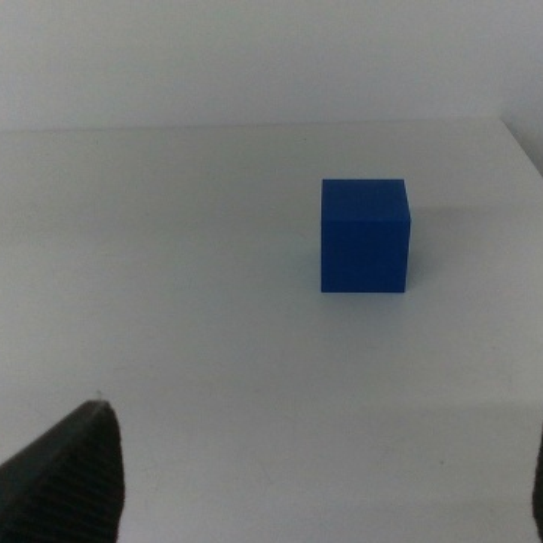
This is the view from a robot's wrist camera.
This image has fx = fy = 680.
How far should the hand move laterally to line up with the blue cube?
A. right by 3.2 centimetres
B. left by 3.2 centimetres
Answer: A. right by 3.2 centimetres
How far does the TCP still need to travel forward to reach the level of the blue cube?
A. 46.6 centimetres
B. 84.7 centimetres
C. 25.6 centimetres
Answer: C. 25.6 centimetres
